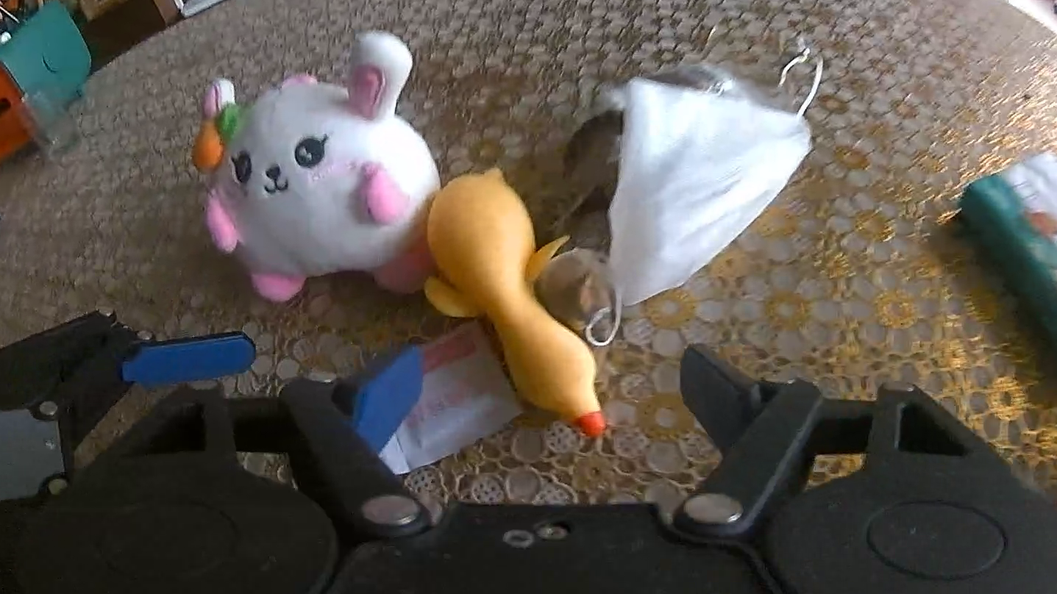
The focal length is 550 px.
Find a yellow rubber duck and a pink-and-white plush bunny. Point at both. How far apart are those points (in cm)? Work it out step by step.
Yellow rubber duck: at (490, 262), depth ≈ 19.7 cm
Pink-and-white plush bunny: at (322, 183), depth ≈ 19.5 cm
Gap in the image plane ≈ 7.1 cm
Depth gap = 19.7 − 19.5 = 0.2 cm
Total distance = √(gap in the image plane² + depth gap²) = √(7.1² + 0.2²) = 7.1 cm
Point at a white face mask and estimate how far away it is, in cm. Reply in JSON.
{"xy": [702, 159], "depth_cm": 19.8}
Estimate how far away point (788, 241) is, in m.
0.232
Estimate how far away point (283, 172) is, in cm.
19.3
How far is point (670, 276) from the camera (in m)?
0.208
